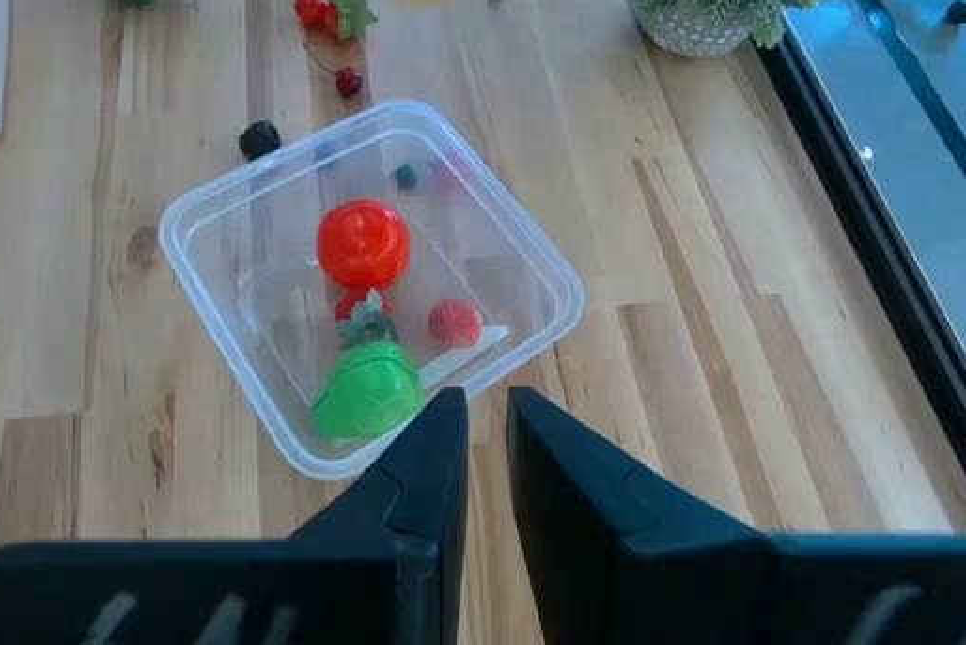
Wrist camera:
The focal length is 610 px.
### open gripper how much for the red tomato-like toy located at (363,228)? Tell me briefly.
About 0.052 m across.

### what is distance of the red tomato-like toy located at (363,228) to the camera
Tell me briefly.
About 0.341 m from the camera.

